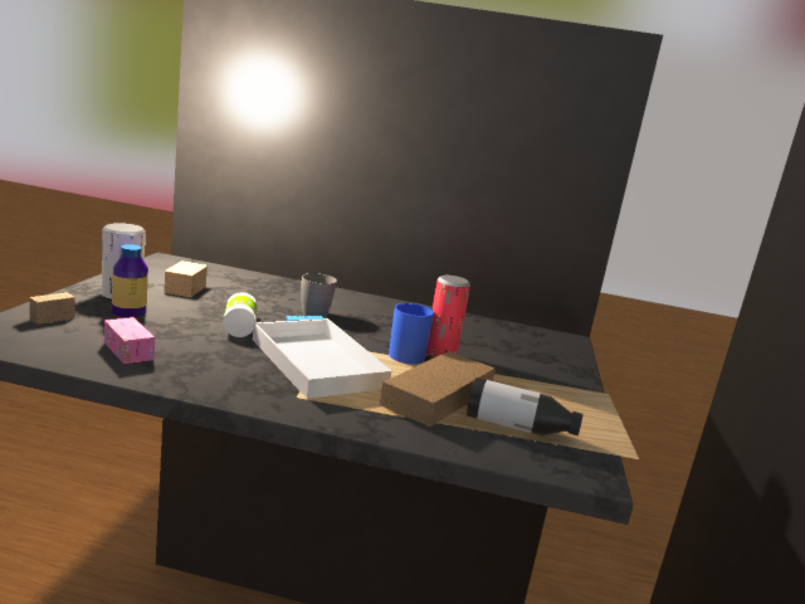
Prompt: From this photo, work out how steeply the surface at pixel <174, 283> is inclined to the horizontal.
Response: Approx. 90°

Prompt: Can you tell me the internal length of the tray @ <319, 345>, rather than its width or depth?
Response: Approx. 20.8 centimetres

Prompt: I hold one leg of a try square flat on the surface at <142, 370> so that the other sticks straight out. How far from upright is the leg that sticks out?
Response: Approx. 0°

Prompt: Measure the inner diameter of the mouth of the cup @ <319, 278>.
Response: Approx. 5.9 centimetres

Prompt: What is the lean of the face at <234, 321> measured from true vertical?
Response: Approx. 0°

